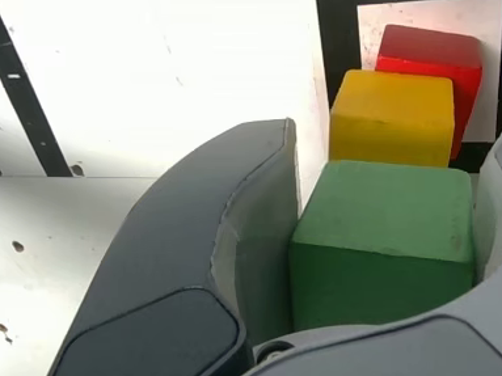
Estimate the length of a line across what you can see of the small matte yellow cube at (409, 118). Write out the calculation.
Actual size ≈ 3.9 cm
Edge pixels: (332, 113), (454, 122)
Size in the image = √((454 − 332)² + (122 − 113)²) = 122 px
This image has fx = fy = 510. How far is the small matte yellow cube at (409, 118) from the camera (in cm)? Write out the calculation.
Distance from the camera = focal length × actual size ÷ size in the image = 510 × 3.9 ÷ 122 = 16.3 cm
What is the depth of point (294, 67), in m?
0.248
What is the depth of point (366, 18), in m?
0.228
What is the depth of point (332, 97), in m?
0.252
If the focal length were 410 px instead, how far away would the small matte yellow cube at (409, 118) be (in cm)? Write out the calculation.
Distance from the camera = focal length × actual size ÷ size in the image = 410 × 3.9 ÷ 122 = 13.1 cm
